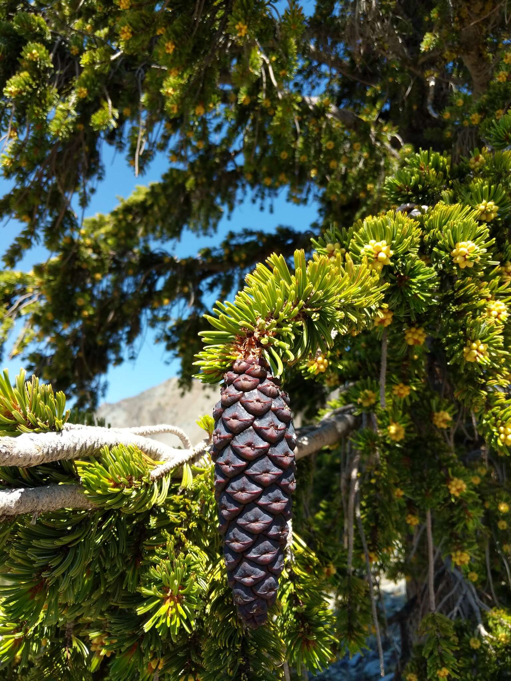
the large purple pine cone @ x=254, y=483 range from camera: 23 centimetres
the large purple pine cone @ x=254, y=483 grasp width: 3 centimetres
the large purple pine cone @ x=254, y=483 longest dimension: 11 centimetres
